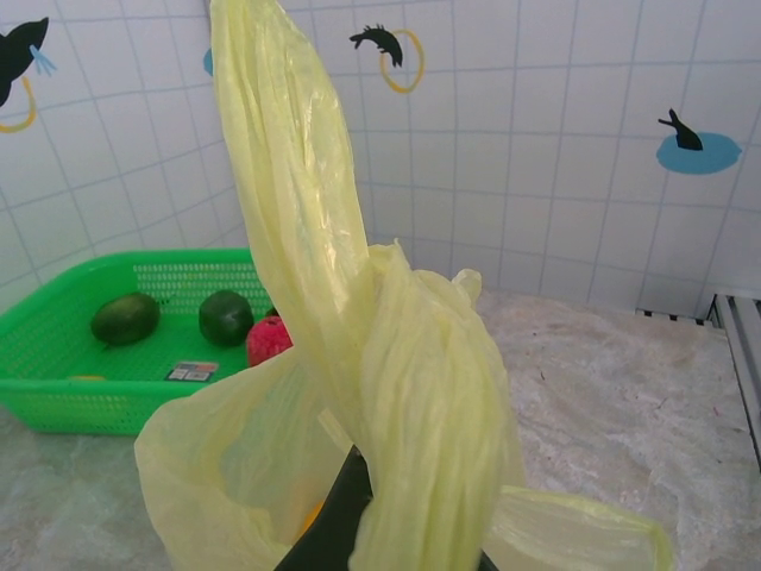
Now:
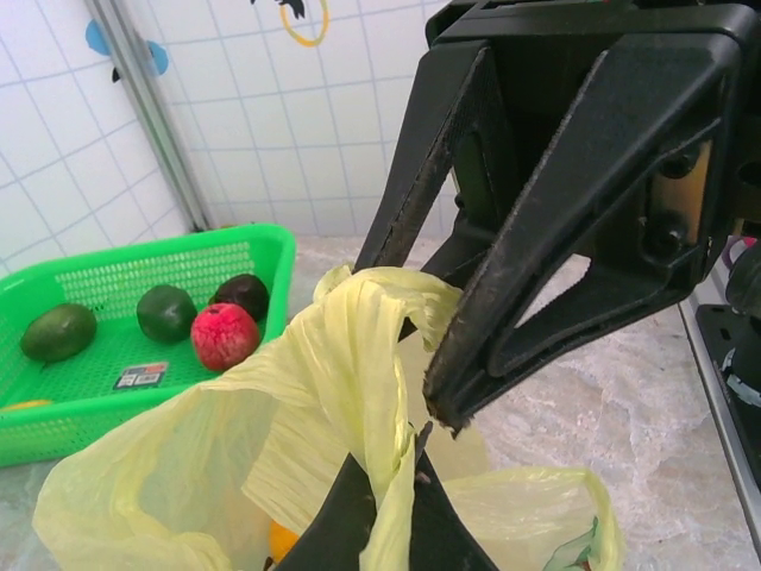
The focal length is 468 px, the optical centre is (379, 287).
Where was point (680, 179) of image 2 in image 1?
moved
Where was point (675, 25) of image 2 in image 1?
out of view
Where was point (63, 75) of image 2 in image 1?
[177, 90]
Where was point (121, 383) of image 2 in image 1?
[173, 376]
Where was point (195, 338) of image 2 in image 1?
[250, 344]
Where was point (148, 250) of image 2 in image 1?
[220, 256]
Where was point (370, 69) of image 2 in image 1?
[454, 121]
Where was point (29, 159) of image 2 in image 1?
[133, 159]
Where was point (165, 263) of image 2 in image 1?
[233, 271]
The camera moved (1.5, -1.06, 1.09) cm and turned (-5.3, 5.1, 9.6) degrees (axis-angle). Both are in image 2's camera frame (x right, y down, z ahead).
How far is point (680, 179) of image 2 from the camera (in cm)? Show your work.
In image 1: it moved, so can't triangulate
Estimated depth ~ 9.6 cm
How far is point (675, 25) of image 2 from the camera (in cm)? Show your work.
In image 1: out of view, so can't triangulate
Estimated depth ~ 8.6 cm
